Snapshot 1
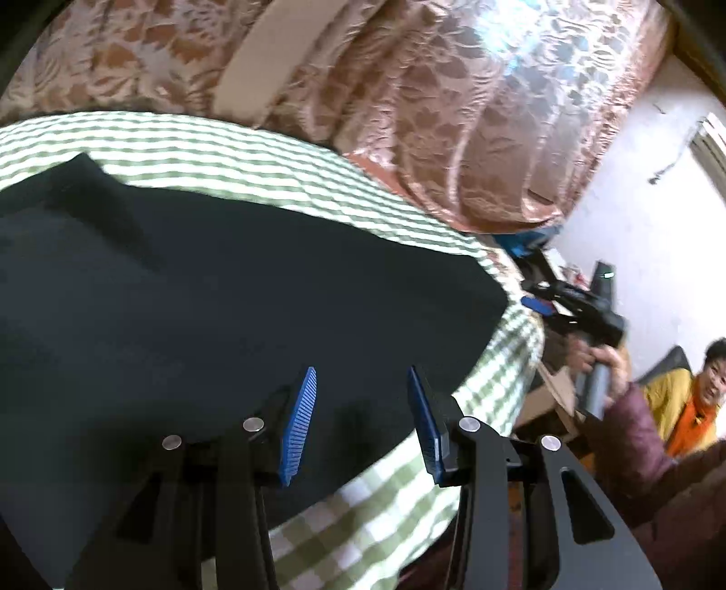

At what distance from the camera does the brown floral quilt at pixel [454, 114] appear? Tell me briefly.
41.5 centimeters from the camera.

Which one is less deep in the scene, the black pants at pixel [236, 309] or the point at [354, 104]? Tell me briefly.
The black pants at pixel [236, 309] is closer to the camera.

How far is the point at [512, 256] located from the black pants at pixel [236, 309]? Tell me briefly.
Approximately 95.3 centimeters.

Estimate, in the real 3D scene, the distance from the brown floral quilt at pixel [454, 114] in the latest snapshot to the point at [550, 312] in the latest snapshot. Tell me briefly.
Just about 39.1 centimeters.

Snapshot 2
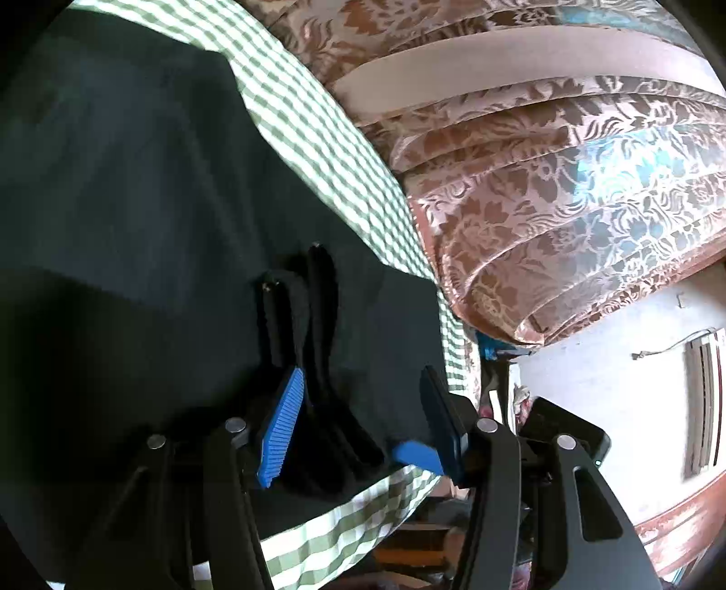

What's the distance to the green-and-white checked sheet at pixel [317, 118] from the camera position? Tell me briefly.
27.2 centimeters, roughly.

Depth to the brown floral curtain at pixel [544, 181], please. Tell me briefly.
It's roughly 41.2 centimeters from the lens.

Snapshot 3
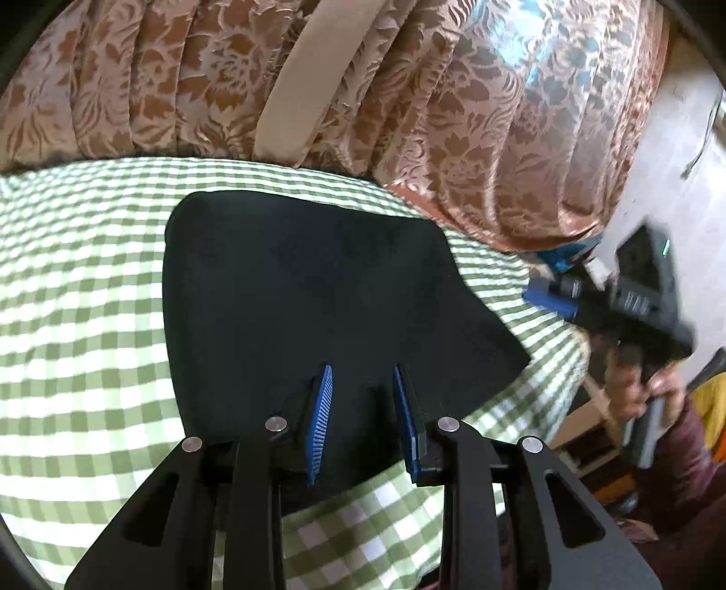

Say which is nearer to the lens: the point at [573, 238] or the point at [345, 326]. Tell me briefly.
The point at [345, 326] is closer.

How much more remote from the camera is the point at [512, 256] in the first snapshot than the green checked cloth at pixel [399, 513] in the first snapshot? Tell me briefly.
Something like 74.0 centimeters.

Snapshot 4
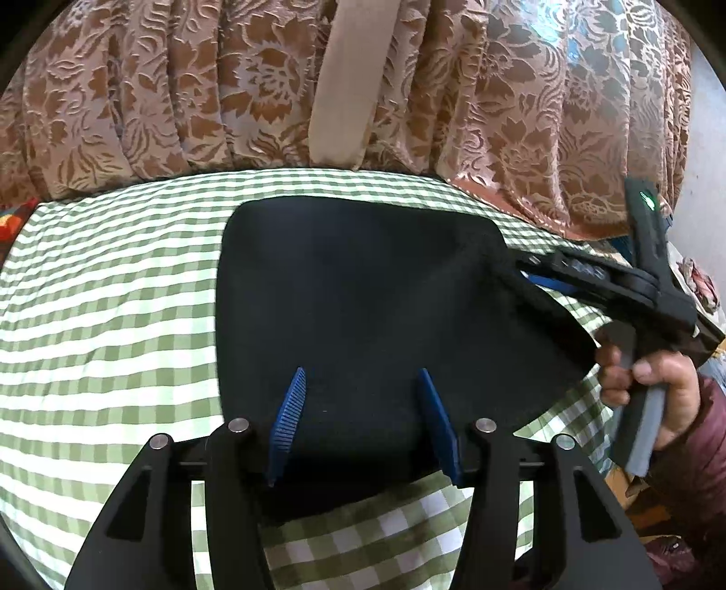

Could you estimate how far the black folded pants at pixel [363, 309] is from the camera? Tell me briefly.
17.1 centimeters, roughly.

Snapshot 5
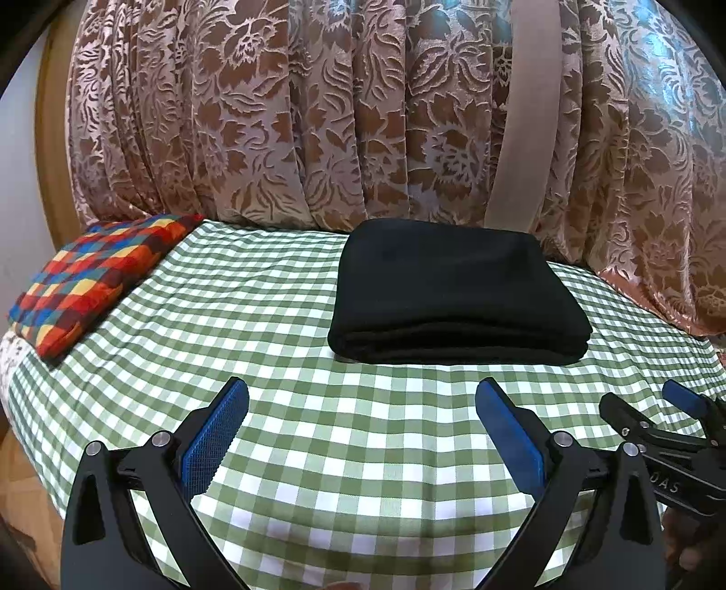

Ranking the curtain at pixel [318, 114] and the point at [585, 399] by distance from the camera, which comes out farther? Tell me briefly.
The curtain at pixel [318, 114] is more distant.

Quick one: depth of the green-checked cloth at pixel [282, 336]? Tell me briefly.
That's 29.0 centimeters.

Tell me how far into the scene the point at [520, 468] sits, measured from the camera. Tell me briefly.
Roughly 6.5 centimeters.

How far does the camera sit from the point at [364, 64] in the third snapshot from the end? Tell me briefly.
I'd estimate 30.6 centimeters.

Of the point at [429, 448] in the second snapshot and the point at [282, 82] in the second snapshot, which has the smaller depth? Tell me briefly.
The point at [429, 448] in the second snapshot is closer to the camera.

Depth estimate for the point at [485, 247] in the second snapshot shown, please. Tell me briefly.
Somewhere near 54.7 centimeters.

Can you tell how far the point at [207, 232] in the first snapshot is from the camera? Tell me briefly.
About 18.1 centimeters from the camera.

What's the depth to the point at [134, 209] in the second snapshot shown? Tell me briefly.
Estimated at 8.5 centimeters.

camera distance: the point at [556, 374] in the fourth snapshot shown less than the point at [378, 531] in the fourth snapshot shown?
No.

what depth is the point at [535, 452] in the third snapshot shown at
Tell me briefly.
Somewhere near 5.7 centimeters.

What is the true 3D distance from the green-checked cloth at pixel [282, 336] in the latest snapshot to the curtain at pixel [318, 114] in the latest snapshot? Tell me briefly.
33.9 centimeters

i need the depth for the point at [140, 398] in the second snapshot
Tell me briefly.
It's 8.1 centimeters away.

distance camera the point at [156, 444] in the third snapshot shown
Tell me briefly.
Roughly 11.3 centimeters from the viewpoint.

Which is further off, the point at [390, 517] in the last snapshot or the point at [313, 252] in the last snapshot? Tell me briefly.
My answer is the point at [313, 252] in the last snapshot.

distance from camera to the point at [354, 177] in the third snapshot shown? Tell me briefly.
55.3 centimeters, roughly.

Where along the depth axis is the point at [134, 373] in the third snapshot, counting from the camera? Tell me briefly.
Somewhere near 13.4 centimeters.

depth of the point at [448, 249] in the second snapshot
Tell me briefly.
It's roughly 59.4 centimeters from the lens.

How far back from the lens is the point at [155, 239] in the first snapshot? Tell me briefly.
I'd estimate 14.9 centimeters.

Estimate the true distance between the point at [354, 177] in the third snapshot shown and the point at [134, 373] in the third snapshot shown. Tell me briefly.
They're about 54.0 centimeters apart.

